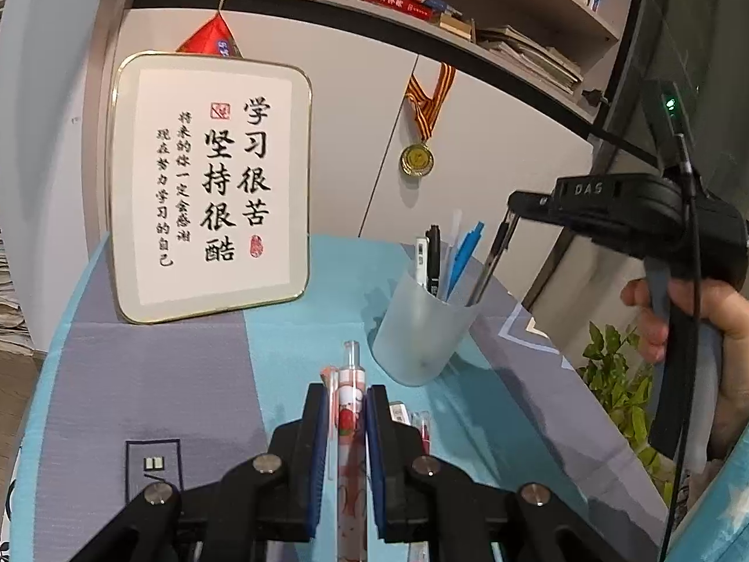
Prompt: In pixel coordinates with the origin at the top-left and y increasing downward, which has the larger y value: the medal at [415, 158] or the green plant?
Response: the green plant

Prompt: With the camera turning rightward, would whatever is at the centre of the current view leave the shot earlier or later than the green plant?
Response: earlier

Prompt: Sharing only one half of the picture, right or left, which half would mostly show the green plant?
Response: right

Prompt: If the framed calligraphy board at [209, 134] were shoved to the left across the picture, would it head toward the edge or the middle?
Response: the edge

